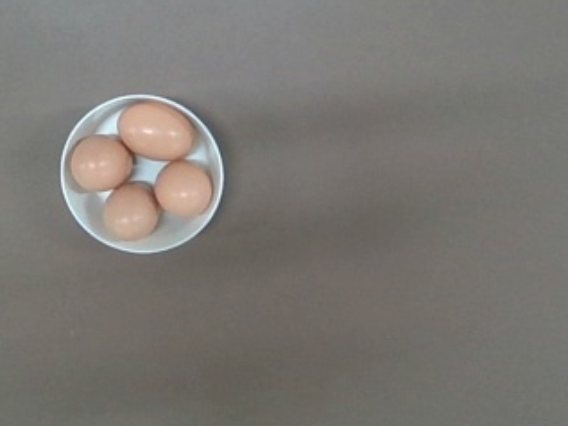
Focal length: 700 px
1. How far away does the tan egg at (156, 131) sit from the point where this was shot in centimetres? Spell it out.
Fifty centimetres.
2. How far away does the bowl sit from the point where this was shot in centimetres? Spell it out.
Fifty-three centimetres.
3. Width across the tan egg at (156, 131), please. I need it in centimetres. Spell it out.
Six centimetres.
